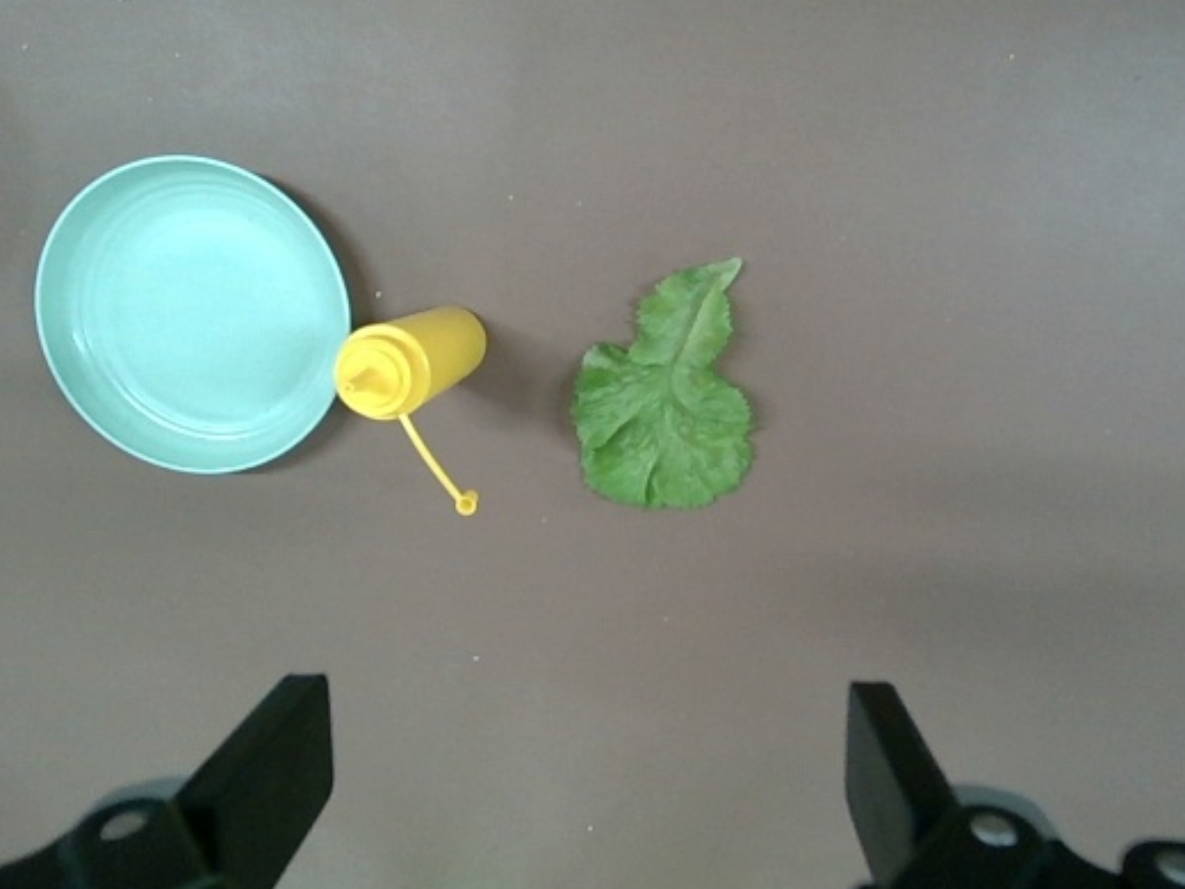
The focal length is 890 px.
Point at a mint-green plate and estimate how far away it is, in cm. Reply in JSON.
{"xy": [192, 313], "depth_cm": 56.4}
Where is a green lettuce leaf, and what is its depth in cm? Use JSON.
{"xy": [664, 413], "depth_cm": 56.4}
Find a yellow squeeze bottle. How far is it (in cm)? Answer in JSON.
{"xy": [413, 361], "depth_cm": 42.4}
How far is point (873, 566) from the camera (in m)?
0.588
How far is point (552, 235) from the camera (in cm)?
55.5
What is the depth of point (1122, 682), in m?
0.597
